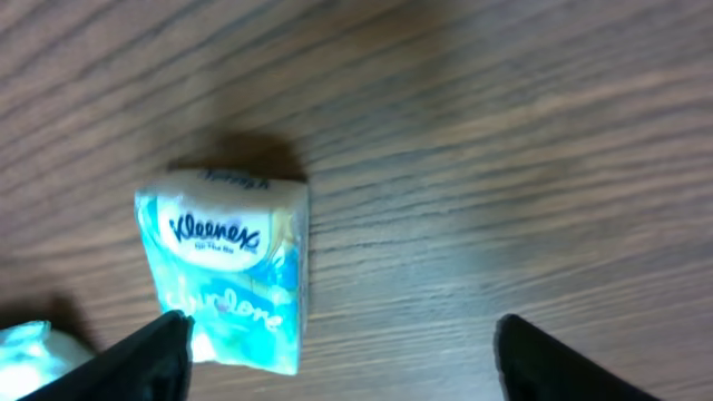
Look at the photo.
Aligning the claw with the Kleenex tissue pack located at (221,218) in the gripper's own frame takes 0.040m left and 0.020m up.
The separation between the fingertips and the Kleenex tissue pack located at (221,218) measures 0.051m.
